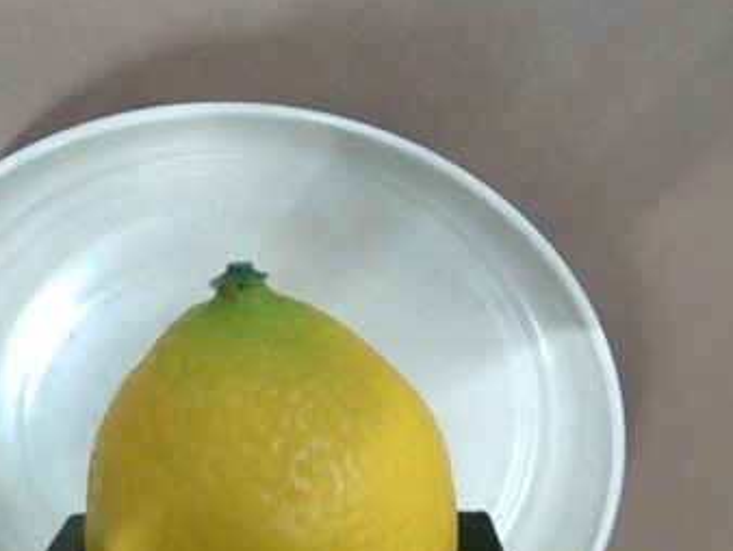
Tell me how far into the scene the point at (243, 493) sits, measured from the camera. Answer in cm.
11.8cm

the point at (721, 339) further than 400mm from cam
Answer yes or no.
no

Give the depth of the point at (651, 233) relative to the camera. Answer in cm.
23.1cm

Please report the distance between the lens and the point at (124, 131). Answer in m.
0.186m

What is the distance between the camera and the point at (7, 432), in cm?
22.8cm

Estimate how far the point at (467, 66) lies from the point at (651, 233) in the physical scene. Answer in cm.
7.0cm

